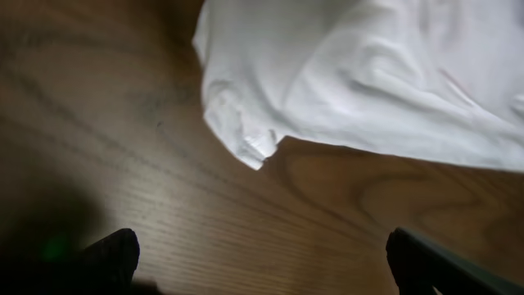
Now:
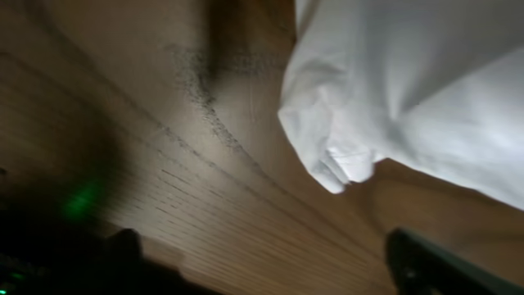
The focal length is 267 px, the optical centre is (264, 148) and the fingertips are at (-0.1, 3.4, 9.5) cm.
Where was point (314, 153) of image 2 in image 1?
[235, 141]
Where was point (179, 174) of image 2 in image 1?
[145, 186]
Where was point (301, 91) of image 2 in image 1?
[213, 97]
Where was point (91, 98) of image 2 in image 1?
[71, 140]
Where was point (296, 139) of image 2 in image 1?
[221, 133]
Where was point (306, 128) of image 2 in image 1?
[225, 124]
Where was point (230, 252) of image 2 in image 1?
[197, 250]
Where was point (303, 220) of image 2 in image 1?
[245, 201]
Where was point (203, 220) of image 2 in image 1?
[170, 223]
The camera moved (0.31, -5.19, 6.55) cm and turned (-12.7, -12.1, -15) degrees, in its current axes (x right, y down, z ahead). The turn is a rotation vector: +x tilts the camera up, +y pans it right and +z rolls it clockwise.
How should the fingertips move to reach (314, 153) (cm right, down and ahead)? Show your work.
In image 1: (235, 141)
Lens distortion: small
Without the rotation = (235, 141) rotated by (12.7, 12.1, 15) degrees = (302, 81)
Shift in y = 81 − 153 = -72 px
Pixels from centre = 81 − 148 = -67 px
Depth = (focal length × move down − pixels from centre × move ahead) / shift = (267 × (-5.19) − (-67) × 6.55) / (-72) = (-1385.73 − (-438.85)) / (-72) = -946.88 / (-72) = 13.2 cm
Right of the camera = (x − centre x) × depth / focal length = (314 − 264) × 13.2 / 267 = 2.5 cm
Down from the camera = (y − centre y) × depth / focal length = (153 − 148) × 13.2 / 267 = 0.2 cm
From the fingertips = (right, down, depth) − fingertips = (2.5, 0.2, 13.2) − (-0.1, 3.4, 9.5) = (2.6, -3.2, 3.7) cm
Would closing now pinch that exact spot? no
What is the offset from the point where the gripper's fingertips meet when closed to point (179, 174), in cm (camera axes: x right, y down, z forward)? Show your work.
In image 1: (145, 186)
Lens distortion: small
Without the rotation = (145, 186) rotated by (12.7, 12.1, 15) degrees = (209, 103)
Shift in y = 103 − 174 = -71 px
Pixels from centre = 103 − 148 = -45 px
Depth = (focal length × move down − pixels from centre × move ahead) / shift = (267 × (-5.19) − (-45) × 6.55) / (-71) = (-1385.73 − (-294.75)) / (-71) = -1090.98 / (-71) = 15.4 cm
Right of the camera = (x − centre x) × depth / focal length = (179 − 264) × 15.4 / 267 = -4.9 cm
Down from the camera = (y − centre y) × depth / focal length = (174 − 148) × 15.4 / 267 = 1.5 cm
From the fingertips = (right, down, depth) − fingertips = (-4.9, 1.5, 15.4) − (-0.1, 3.4, 9.5) = (-4.8, -1.9, 5.9) cm
Would closing now pinch that exact spot? no
